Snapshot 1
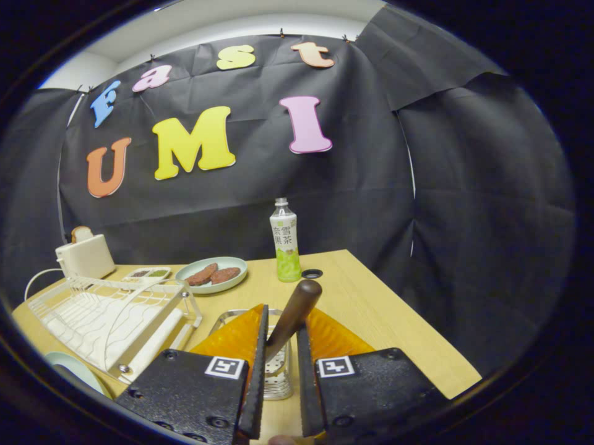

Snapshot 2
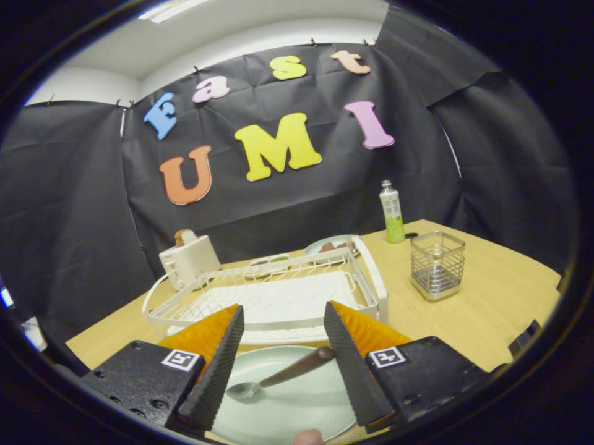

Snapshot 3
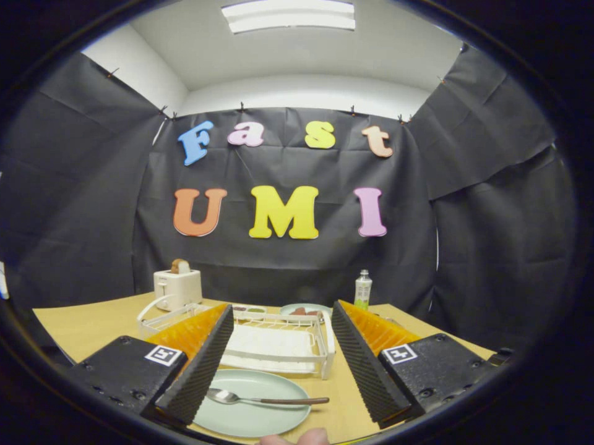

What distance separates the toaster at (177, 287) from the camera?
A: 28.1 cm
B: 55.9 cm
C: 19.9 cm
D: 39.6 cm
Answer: B: 55.9 cm
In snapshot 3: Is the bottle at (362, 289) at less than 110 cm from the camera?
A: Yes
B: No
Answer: A: Yes
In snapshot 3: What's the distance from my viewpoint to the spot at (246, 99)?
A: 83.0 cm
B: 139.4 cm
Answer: B: 139.4 cm
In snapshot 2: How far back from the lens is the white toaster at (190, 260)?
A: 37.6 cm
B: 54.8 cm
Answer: B: 54.8 cm
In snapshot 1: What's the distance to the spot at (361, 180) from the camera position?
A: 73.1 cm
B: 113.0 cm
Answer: A: 73.1 cm
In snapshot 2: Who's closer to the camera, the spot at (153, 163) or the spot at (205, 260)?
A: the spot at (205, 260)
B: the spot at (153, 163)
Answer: A: the spot at (205, 260)
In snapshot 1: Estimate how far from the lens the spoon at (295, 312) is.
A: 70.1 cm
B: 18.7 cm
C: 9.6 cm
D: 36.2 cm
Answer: C: 9.6 cm
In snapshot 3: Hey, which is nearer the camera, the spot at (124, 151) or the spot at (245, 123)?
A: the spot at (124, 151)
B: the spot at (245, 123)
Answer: A: the spot at (124, 151)
